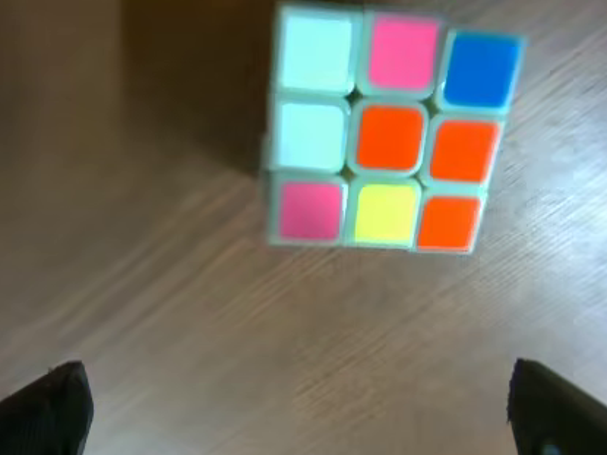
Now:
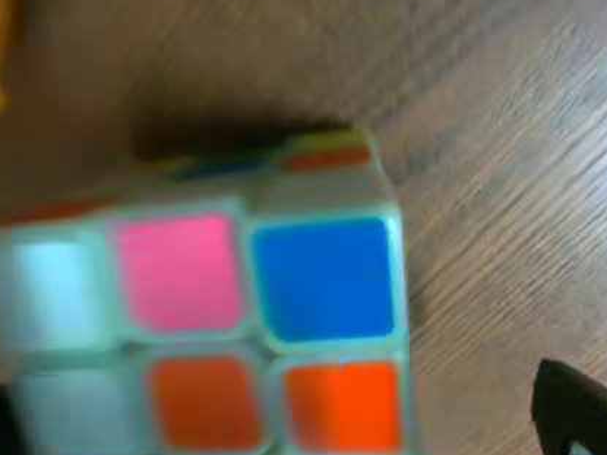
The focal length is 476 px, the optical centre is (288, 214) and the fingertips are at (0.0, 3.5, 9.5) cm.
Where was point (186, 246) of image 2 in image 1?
[412, 38]
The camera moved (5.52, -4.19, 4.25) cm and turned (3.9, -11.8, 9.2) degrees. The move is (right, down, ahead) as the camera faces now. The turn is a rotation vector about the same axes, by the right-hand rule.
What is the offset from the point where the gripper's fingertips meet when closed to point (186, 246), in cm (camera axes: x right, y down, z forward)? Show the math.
In image 1: (412, 38)
Lens distortion: small
Corrected for the turn = (412, 38) rotated by (-3.9, 11.8, -9.2) degrees = (489, 36)
Shift in x = 489 - 186 = 303 px
Pixels from centre = 489 - 288 = 201 px
Depth = (focal length * move right - pixels from centre * move ahead) / shift = (476 * 5.52 - 201 * 4.25) / 303 = (2627.52 - 854.25) / 303 = 1773.27 / 303 = 5.9 cm
Right of the camera = (x - centre x) * depth / focal length = (186 - 288) * 5.9 / 476 = -1.3 cm
Down from the camera = (y - centre y) * depth / focal length = (246 - 214) * 5.9 / 476 = 0.4 cm
From the fingertips = (right, down, depth) - fingertips = (-1.3, 0.4, 5.9) - (0.0, 3.5, 9.5) = (-1.3, -3.1, -3.6) cm
Between the fingers? no
